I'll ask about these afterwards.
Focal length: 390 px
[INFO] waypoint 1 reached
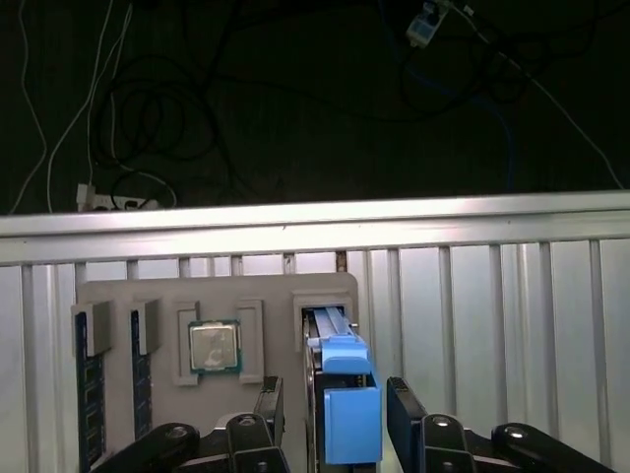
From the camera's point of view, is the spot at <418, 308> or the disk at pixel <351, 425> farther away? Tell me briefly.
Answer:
The spot at <418, 308>, I'd say.
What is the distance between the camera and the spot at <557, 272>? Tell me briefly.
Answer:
That's 0.30 m.
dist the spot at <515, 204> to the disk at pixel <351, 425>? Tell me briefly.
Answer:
~0.24 m
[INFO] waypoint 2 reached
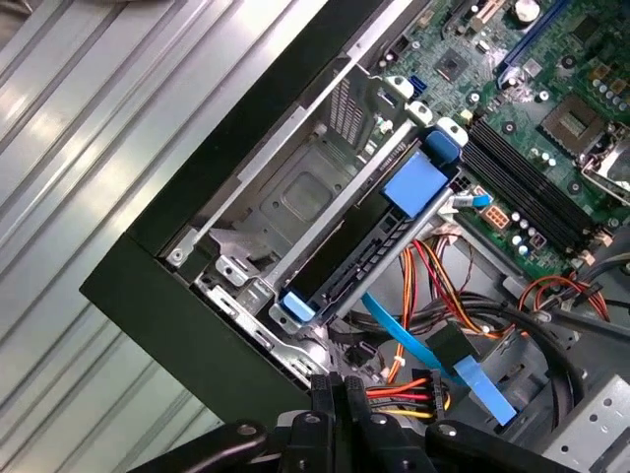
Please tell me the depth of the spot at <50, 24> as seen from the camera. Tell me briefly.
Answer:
0.35 m, roughly.
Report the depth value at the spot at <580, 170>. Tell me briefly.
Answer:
About 0.33 m from the camera.
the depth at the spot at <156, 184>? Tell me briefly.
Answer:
0.35 m from the camera.
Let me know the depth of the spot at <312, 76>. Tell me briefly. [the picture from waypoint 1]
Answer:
Its depth is about 1.13 m.
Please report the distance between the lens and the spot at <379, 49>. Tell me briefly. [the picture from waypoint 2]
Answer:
The spot at <379, 49> sits about 0.31 m away.
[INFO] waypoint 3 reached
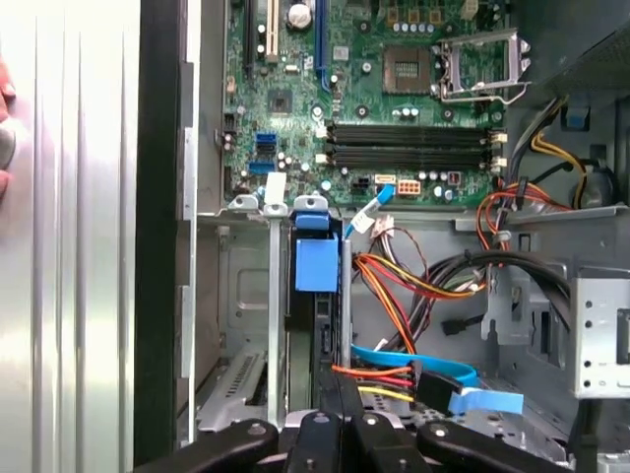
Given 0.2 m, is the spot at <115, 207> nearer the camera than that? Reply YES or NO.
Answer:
NO
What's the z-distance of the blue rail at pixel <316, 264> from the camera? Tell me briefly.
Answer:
0.20 m from the camera.
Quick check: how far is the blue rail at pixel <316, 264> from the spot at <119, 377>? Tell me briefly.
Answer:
Estimated: 0.27 m.
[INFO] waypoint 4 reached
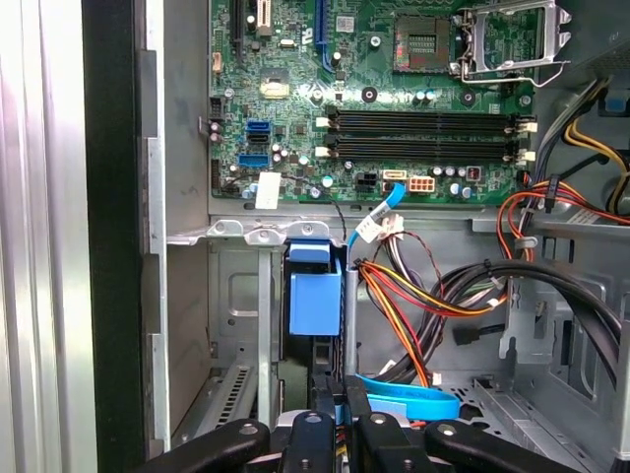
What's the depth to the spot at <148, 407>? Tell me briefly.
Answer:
0.15 m, roughly.
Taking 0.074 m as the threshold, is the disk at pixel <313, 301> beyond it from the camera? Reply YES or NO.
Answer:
YES
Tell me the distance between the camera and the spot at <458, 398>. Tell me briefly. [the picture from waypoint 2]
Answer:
That's 0.33 m.
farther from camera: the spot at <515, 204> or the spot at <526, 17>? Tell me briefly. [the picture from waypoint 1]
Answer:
The spot at <526, 17>, by depth.
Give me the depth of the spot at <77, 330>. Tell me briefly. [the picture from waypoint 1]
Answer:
Around 0.26 m.
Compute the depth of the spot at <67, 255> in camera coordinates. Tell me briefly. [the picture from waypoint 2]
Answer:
0.36 m or so.
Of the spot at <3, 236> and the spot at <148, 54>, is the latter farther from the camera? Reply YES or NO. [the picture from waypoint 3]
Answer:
NO
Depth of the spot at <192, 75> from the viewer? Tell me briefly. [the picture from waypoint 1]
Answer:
It's roughly 1.13 m from the lens.
